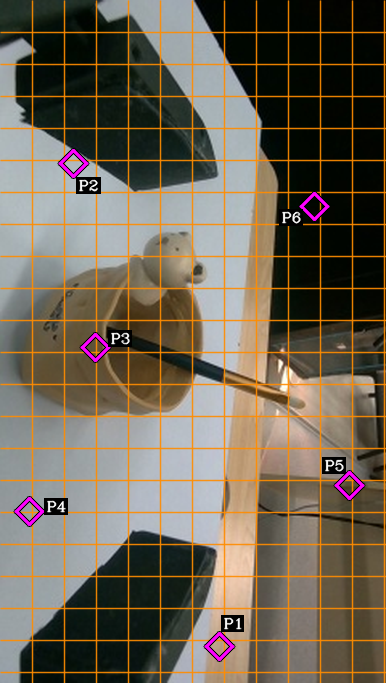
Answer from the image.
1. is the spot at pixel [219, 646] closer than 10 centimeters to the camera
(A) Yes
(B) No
B
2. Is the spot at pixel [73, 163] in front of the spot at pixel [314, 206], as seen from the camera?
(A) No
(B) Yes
B
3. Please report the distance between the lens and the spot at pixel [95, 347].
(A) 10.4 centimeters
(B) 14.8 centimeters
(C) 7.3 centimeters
B
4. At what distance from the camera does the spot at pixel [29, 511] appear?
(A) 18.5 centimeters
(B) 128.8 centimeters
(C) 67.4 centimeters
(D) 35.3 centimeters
A
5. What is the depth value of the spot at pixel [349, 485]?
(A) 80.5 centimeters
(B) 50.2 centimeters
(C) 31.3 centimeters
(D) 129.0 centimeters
D
